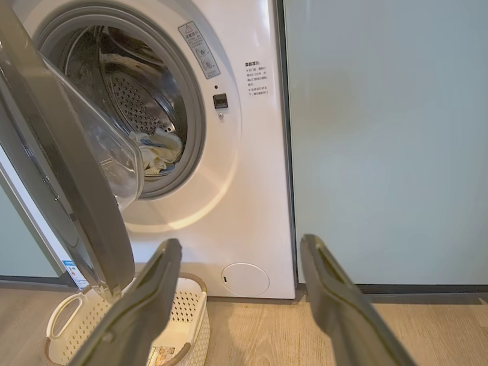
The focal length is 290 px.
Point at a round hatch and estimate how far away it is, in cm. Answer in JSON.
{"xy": [245, 279], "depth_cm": 69.3}
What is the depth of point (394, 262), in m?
0.595
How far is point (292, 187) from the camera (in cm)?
55.0
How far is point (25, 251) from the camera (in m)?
0.783
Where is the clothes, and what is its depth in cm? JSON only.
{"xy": [155, 151], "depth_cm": 58.5}
